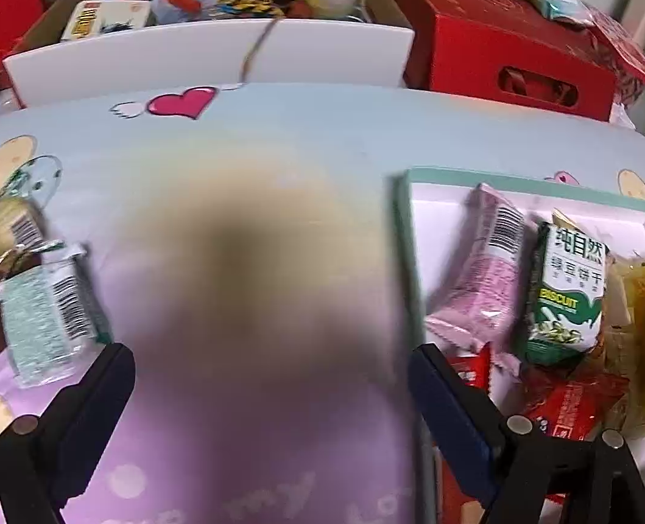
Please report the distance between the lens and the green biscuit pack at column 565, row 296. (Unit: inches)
6.2
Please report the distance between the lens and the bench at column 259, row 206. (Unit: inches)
8.8
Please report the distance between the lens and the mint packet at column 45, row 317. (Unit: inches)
5.8
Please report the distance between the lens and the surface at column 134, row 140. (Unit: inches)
9.3
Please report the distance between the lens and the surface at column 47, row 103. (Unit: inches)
11.1
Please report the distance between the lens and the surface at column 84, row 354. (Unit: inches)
6.0
